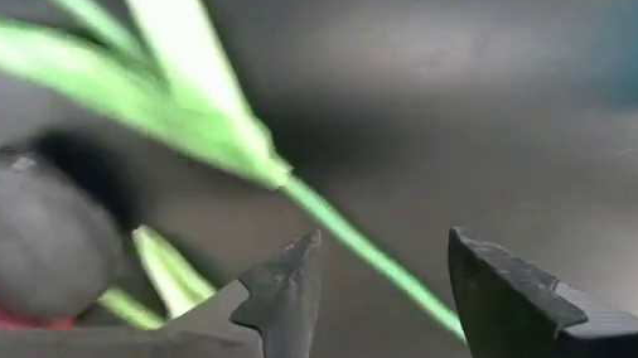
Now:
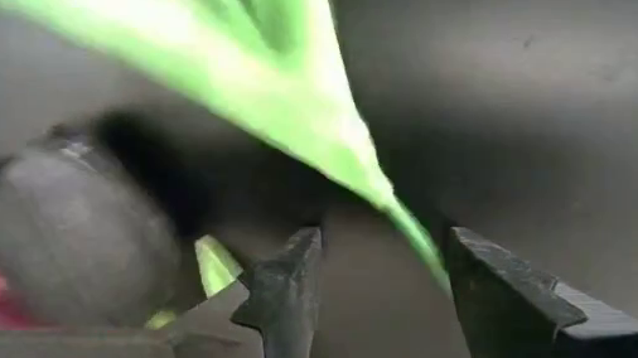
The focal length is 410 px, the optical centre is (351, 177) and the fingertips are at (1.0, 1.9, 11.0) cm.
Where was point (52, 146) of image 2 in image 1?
[1, 165]
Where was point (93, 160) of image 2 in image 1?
[38, 172]
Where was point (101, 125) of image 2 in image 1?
[38, 141]
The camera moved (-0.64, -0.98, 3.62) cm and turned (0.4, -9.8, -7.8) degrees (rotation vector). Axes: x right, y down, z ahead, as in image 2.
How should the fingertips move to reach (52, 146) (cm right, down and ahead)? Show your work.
Same point in image 1: (1, 165)
Lens distortion: small
Without the rotation = (1, 165) rotated by (-0.4, 9.8, 7.8) degrees = (112, 132)
Parallax in x = 112 - 52 = 60 px
Pixels from centre = 112 - 351 = -239 px
Depth = (focal length × move right - pixels from centre × move ahead) / parallax = (410 × (-0.64) - (-239) × 3.62) / 60 = (-262.4 - (-865.18)) / 60 = 602.78 / 60 = 10.0 cm
Right of the camera = (x - centre x) × depth / focal length = (52 - 351) × 10.0 / 410 = -7.3 cm
Down from the camera = (y - centre y) × depth / focal length = (146 - 177) × 10.0 / 410 = -0.8 cm
Offset = (right, down, depth) - fingertips = (-7.3, -0.8, 10.0) - (1.0, 1.9, 11.0) = (-8.3, -2.7, -1.0) cm
If I closed now, would that point be between the fingertips? no
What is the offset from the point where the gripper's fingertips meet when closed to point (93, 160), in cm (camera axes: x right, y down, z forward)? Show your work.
Same point in image 1: (38, 172)
Lens distortion: small
Without the rotation = (38, 172) rotated by (-0.4, 9.8, 7.8) degrees = (140, 142)
Parallax in x = 140 - 93 = 47 px
Pixels from centre = 140 - 351 = -211 px
Depth = (focal length × move right - pixels from centre × move ahead) / parallax = (410 × (-0.64) - (-211) × 3.62) / 47 = (-262.4 - (-763.82)) / 47 = 501.42 / 47 = 10.7 cm
Right of the camera = (x - centre x) × depth / focal length = (93 - 351) × 10.7 / 410 = -6.7 cm
Down from the camera = (y - centre y) × depth / focal length = (160 - 177) × 10.7 / 410 = -0.4 cm
Offset = (right, down, depth) - fingertips = (-6.7, -0.4, 10.7) - (1.0, 1.9, 11.0) = (-7.7, -2.3, -0.3) cm
If I closed now, would that point be between the fingertips? no
